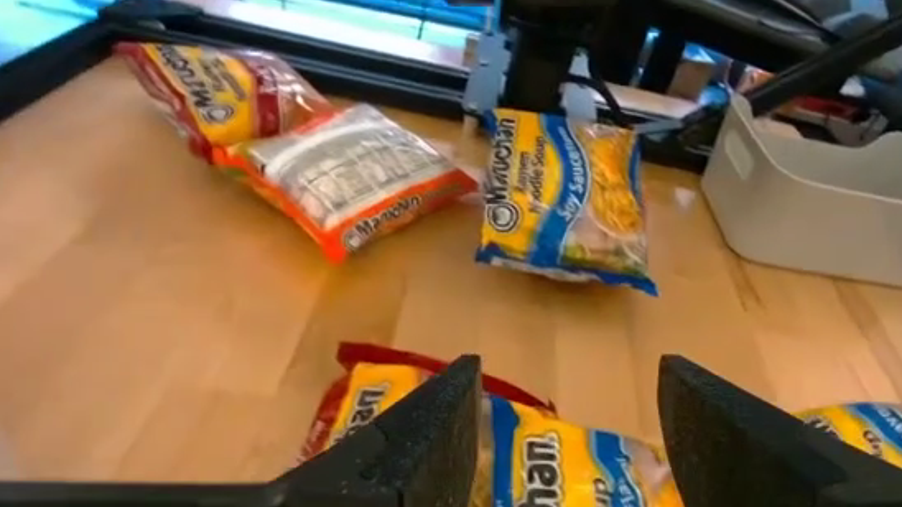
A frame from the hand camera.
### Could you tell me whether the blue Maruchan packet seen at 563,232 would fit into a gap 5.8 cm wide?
No.

